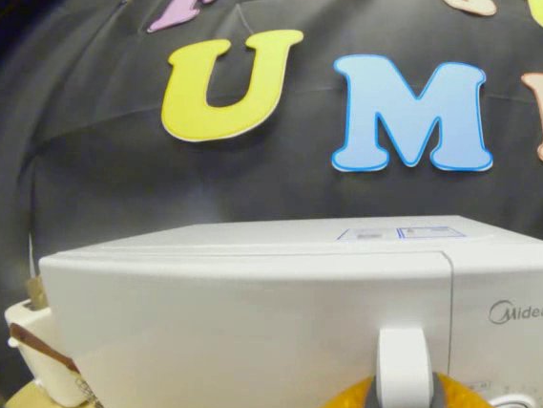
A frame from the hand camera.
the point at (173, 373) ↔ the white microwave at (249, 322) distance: 89 mm.
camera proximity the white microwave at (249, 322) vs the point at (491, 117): The white microwave at (249, 322).
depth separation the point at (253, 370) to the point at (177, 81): 583 mm.
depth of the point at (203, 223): 675 mm.
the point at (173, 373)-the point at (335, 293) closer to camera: The point at (335, 293).
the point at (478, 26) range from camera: 594 mm.
